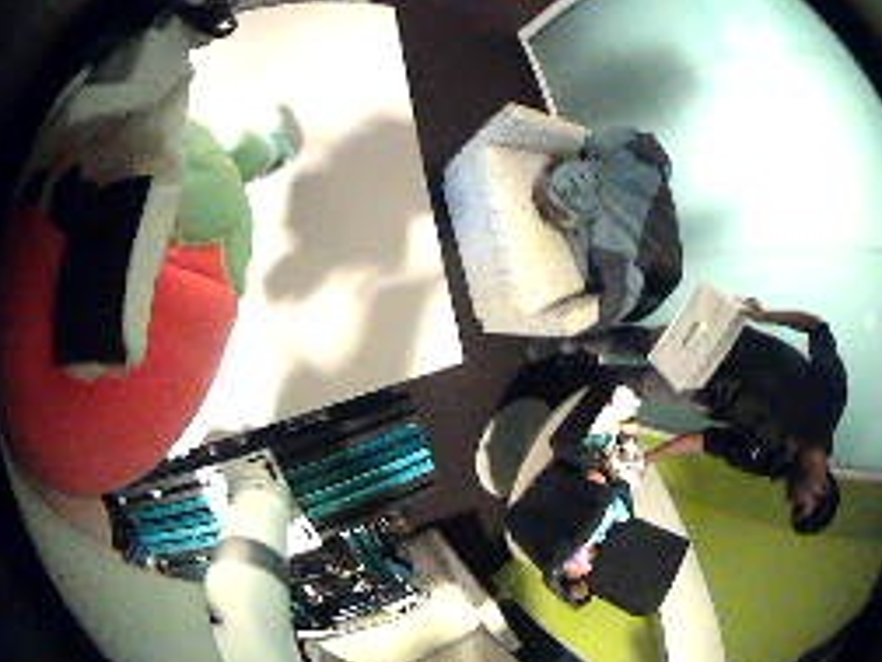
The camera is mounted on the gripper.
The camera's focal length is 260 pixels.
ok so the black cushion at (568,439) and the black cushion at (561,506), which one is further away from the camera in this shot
the black cushion at (568,439)
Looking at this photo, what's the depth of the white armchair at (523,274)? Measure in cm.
89.1 cm
